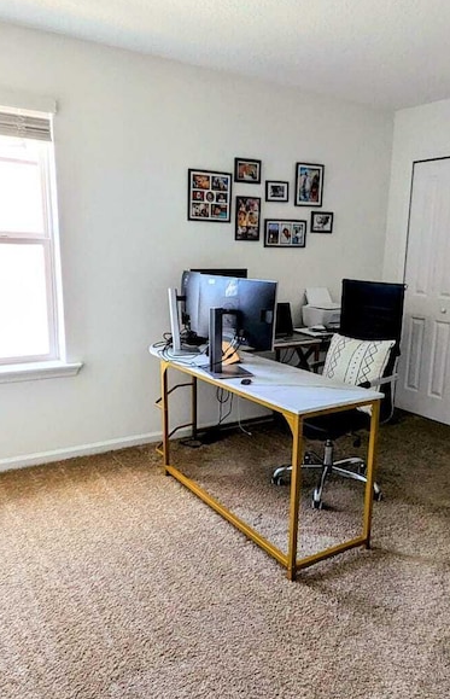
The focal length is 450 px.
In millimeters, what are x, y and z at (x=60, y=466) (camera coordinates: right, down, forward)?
(-989, 668, 3036)

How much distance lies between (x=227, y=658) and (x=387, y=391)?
164 cm

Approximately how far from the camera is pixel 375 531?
7.75 feet

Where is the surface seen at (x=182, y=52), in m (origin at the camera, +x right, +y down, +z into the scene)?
(-0.26, -1.87, 2.59)

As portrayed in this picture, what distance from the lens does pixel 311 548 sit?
87.4 inches

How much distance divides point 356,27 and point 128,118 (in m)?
1.46

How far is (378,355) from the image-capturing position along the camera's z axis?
8.42ft

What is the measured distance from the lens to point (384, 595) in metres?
1.97

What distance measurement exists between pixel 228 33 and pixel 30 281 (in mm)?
1863

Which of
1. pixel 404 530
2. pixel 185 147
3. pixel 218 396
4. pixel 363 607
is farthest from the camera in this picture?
pixel 218 396

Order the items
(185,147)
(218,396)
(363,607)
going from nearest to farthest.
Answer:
(363,607) < (185,147) < (218,396)

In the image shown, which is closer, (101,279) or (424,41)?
(424,41)

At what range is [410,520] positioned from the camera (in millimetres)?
2443

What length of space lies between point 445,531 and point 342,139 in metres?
2.82

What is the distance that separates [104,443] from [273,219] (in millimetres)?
1980

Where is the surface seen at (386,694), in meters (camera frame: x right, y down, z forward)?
(0.52, 1.05, 1.59)

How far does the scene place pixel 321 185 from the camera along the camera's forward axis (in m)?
3.44

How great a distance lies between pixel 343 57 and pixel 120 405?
2.66 m

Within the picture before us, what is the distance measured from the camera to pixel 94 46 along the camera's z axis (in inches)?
99.4

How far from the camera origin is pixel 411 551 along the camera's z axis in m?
2.22

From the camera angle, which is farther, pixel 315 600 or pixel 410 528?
pixel 410 528

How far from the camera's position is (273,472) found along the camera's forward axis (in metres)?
2.89
